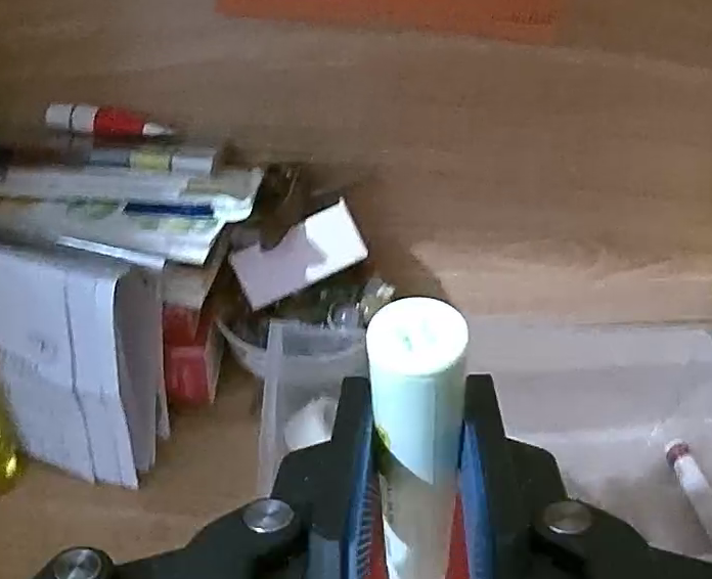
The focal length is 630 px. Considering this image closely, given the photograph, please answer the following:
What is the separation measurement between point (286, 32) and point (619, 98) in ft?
0.721

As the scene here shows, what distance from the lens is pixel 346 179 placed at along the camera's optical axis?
0.402 meters

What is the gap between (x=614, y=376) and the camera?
352 millimetres

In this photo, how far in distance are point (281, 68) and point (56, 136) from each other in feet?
0.503

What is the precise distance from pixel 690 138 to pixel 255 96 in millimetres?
301

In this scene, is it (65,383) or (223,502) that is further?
(223,502)

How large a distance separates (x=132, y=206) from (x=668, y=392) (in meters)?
0.333

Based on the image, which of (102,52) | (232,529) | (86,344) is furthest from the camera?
(102,52)

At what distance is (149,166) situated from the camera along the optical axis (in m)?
0.337

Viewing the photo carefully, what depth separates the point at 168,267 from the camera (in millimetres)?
315

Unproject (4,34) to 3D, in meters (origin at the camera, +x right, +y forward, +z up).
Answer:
(-0.231, 0.335, 0.157)

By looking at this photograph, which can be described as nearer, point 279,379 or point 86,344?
point 86,344

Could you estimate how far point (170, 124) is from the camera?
376 millimetres

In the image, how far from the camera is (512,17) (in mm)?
348

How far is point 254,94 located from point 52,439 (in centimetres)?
23.3

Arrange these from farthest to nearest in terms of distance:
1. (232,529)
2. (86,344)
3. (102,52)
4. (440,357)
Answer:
(102,52)
(86,344)
(440,357)
(232,529)

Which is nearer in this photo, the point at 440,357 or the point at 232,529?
the point at 232,529

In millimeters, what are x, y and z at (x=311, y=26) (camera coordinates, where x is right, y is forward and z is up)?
(-29, 349, 155)

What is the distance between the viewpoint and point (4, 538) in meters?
0.274

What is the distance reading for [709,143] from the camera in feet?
1.294

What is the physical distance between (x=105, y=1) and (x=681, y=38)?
14.64 inches

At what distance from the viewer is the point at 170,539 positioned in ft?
0.960

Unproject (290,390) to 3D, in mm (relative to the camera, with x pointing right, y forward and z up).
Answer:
(-37, 342, -55)
